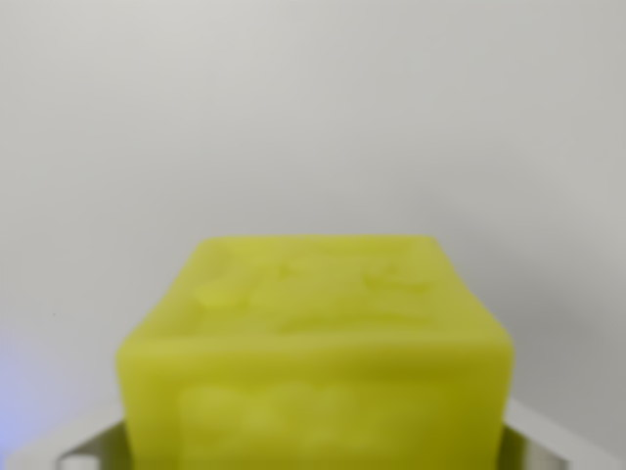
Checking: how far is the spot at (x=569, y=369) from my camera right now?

Roughly 37.9 cm.

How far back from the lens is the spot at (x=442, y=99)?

It's roughly 32.4 cm from the lens.

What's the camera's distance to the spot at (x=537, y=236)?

I'd estimate 34.9 cm.

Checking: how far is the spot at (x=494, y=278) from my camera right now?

That's 35.8 cm.

